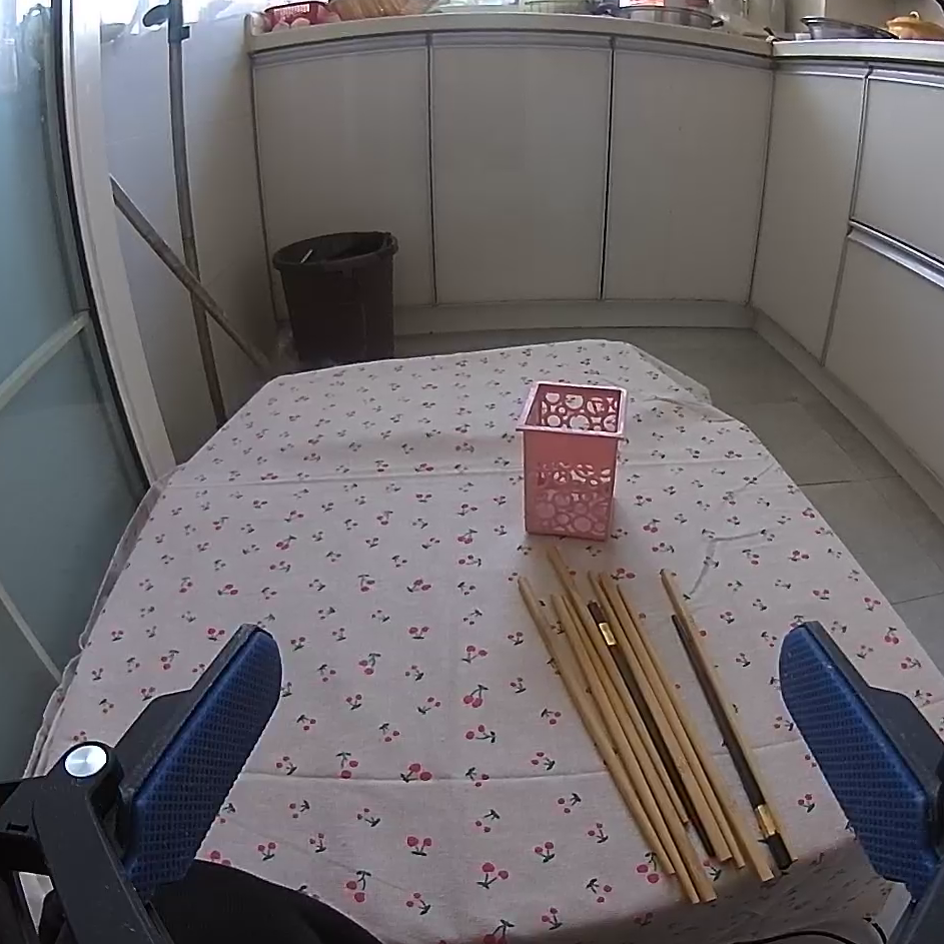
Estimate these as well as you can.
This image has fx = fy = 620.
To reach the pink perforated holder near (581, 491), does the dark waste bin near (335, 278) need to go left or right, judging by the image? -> right
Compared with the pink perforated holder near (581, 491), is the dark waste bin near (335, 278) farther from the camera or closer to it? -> farther
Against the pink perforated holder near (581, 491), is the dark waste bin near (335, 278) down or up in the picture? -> up
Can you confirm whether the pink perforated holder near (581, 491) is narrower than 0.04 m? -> no
